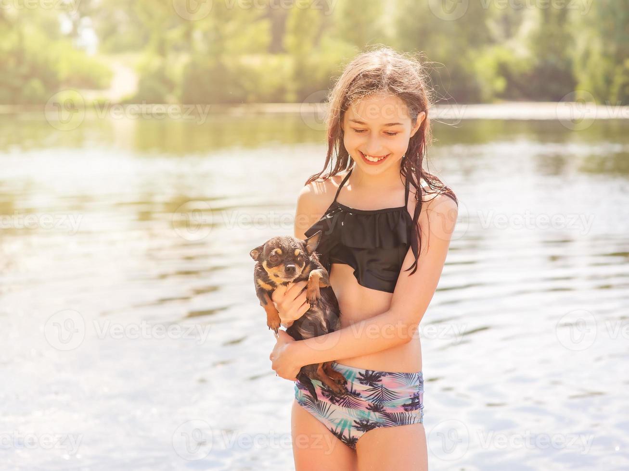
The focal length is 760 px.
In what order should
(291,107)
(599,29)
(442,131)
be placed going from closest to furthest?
(442,131) < (599,29) < (291,107)

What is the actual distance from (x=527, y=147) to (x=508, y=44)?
137 ft

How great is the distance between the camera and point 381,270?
3242 mm

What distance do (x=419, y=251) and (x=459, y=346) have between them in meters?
4.05

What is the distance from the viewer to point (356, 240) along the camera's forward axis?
3232 mm

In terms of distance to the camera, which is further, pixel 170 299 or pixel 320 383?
pixel 170 299

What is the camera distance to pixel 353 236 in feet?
10.7

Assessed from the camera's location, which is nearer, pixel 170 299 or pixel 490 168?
pixel 170 299

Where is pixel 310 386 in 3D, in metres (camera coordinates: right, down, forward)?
(-0.02, 0.64, 3.24)

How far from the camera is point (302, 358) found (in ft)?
10.0

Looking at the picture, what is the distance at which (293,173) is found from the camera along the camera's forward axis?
21.0 m

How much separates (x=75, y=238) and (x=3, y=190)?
7.14 metres

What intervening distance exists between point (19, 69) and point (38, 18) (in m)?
20.4

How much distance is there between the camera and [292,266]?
130 inches

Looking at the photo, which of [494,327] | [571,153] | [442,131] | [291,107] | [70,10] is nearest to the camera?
[494,327]

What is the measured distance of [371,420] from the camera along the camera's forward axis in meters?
3.16

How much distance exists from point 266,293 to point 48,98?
6172 centimetres

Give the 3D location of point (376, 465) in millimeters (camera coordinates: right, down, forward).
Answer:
(252, 941, 3123)

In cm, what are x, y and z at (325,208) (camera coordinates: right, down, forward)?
(5, -12, 348)

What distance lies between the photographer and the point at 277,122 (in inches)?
1734

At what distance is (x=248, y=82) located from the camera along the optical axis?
5816cm

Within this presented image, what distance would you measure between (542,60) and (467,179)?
42.9m

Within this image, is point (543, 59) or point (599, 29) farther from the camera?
point (543, 59)
